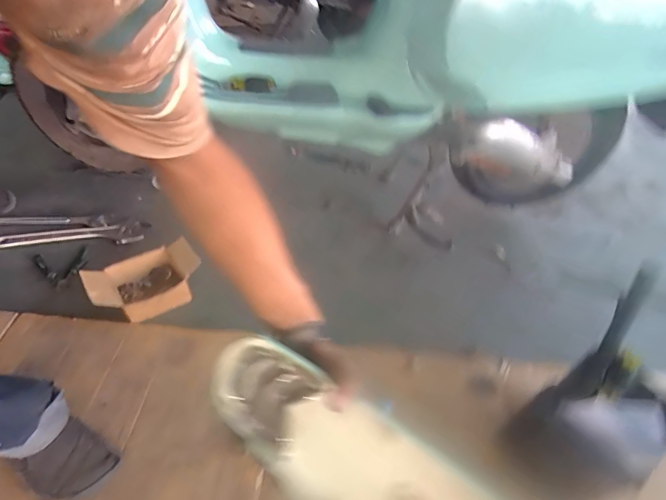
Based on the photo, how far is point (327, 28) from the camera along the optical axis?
2086 millimetres

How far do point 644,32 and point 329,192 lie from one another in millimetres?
819

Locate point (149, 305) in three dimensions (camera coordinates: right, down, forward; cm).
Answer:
(-40.1, 12.0, 81.6)

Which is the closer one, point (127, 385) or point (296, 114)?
point (127, 385)

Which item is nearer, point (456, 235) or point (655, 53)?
point (655, 53)

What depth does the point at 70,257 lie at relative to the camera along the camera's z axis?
0.96m

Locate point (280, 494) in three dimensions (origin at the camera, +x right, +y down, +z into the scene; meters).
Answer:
(-0.088, 0.413, 0.633)

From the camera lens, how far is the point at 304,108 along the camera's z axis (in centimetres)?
85.8

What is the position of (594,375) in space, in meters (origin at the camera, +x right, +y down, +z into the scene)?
(0.420, 0.200, 0.600)

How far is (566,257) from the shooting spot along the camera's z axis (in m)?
1.32

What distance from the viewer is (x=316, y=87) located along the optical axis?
2.858 feet

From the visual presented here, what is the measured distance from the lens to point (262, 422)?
0.40 m

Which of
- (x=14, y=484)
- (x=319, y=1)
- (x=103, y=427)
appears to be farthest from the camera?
(x=319, y=1)

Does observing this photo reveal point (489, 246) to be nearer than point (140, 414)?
No

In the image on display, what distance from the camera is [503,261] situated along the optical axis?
1.10 metres

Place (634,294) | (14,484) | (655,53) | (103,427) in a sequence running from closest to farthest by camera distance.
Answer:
(634,294), (14,484), (103,427), (655,53)

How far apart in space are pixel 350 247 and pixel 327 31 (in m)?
1.52

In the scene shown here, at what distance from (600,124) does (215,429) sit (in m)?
1.04

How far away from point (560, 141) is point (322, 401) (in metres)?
0.92

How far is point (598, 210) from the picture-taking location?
1.25 metres

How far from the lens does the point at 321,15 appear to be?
2078 millimetres

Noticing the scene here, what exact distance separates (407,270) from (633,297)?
616mm

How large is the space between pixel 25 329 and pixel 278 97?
2.419 ft
